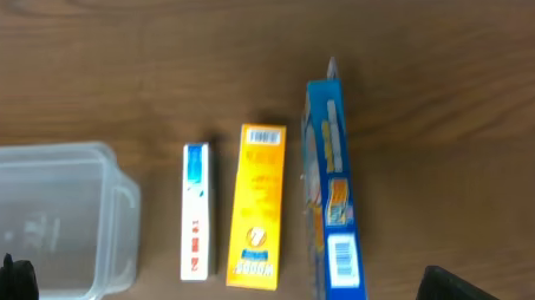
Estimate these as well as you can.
Query: Considering only width, is the yellow box at pixel (255, 228) too wide to pass between fingers opened to 60 mm? Return JSON.
Result: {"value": false}
Query: With respect to the blue box at pixel (328, 189), what is the relative position of the yellow box at pixel (255, 228) along the camera's left/right, up/down and forward/back axes? (in millimeters) Positive means right and up and forward. Return JSON.
Result: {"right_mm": -49, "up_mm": -36, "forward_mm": 44}
